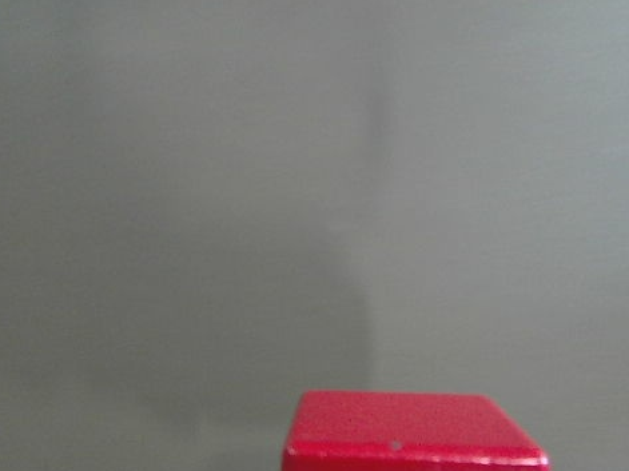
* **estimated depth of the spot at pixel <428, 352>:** 21.9cm
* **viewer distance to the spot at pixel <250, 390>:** 22.2cm
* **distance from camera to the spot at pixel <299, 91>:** 22.3cm
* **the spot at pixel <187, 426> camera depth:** 22.3cm
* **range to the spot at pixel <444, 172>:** 22.0cm
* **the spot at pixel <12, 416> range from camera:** 22.6cm
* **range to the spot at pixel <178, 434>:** 22.3cm
